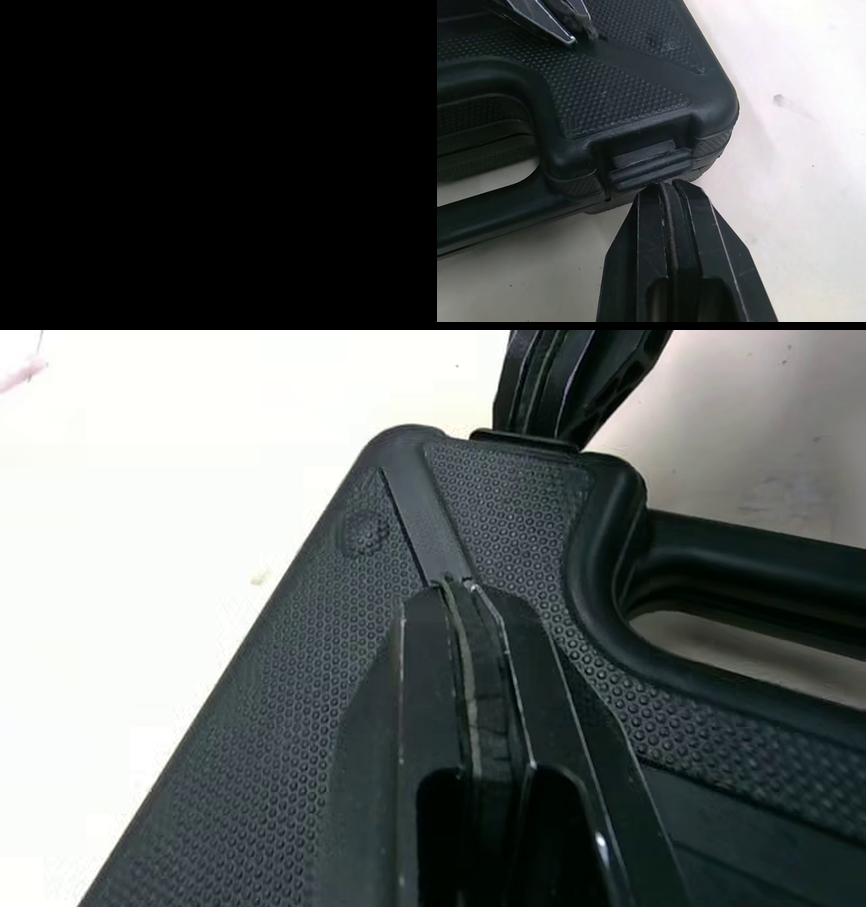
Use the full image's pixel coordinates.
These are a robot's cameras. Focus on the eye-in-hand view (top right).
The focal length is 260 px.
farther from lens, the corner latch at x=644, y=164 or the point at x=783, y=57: The point at x=783, y=57.
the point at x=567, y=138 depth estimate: 7.8cm.
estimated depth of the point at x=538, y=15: 8.9cm.
